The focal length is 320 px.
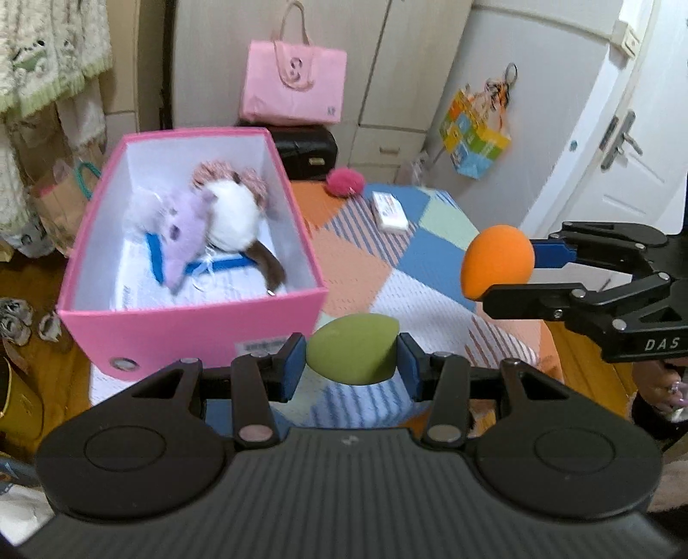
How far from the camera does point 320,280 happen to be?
241mm

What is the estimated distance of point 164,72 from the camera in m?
0.974

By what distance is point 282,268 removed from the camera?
1.156ft

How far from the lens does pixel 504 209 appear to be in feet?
3.167

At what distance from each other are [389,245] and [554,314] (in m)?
0.343

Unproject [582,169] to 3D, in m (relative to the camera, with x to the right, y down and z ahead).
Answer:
(0.719, -0.295, 0.759)

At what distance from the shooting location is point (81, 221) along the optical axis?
782mm

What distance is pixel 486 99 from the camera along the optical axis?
0.909m

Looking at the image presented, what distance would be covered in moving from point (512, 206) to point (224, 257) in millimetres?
906

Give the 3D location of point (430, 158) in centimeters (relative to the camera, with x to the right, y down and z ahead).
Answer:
(37.2, -48.1, 135.9)

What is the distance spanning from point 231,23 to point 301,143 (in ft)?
1.585

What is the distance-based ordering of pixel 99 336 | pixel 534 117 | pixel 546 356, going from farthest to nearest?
1. pixel 534 117
2. pixel 546 356
3. pixel 99 336

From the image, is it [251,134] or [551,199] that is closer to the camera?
[251,134]

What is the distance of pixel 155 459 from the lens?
0.144 ft

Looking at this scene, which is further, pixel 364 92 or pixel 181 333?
pixel 364 92

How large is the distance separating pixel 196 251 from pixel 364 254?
0.222 m

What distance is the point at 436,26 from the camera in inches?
37.23
